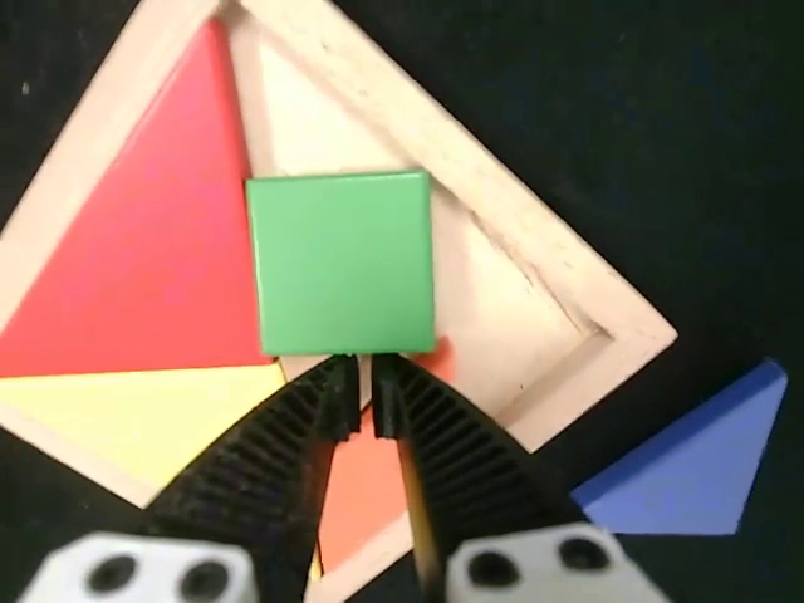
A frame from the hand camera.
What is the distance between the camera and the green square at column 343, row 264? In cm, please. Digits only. 11.3
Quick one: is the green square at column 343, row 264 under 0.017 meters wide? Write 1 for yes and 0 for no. 0
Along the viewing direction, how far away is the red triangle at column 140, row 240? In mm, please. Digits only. 115
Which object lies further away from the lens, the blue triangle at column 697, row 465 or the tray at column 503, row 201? blue triangle
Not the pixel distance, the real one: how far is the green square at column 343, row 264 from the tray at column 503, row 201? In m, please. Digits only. 0.034
